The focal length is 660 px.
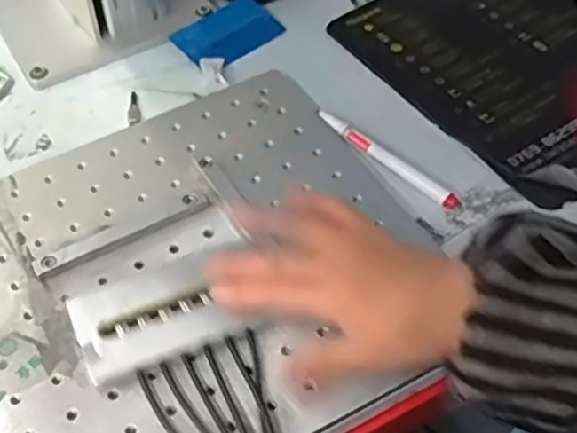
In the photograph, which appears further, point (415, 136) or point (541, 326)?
point (415, 136)

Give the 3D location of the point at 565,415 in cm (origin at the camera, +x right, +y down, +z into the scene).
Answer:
(14.0, 10.2, 34.2)

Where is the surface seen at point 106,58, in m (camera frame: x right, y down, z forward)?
(-0.151, -0.130, 0.556)

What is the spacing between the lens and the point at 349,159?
1.579 ft

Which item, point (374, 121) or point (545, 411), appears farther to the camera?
point (374, 121)

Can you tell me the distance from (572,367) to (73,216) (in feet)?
1.028

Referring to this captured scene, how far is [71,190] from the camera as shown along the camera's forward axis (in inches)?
17.96

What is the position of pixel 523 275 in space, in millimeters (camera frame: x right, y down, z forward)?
(112, 29, 329)

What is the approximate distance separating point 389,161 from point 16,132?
0.279m

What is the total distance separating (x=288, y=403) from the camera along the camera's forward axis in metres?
0.361

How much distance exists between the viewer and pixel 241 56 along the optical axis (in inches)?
21.75

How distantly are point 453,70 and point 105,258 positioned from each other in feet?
1.020

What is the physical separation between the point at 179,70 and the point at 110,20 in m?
0.072

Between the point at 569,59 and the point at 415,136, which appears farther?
the point at 569,59

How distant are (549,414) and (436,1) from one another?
38.4 cm

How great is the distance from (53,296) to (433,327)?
0.228 meters

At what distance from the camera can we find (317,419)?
353 millimetres

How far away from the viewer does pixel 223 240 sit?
0.430m

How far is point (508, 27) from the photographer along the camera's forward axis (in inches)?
22.85

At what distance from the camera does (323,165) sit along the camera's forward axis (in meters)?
0.476

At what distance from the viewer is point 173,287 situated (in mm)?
395

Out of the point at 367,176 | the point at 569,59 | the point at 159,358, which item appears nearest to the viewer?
the point at 159,358

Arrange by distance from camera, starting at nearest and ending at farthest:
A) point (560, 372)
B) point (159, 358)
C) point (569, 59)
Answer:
1. point (560, 372)
2. point (159, 358)
3. point (569, 59)
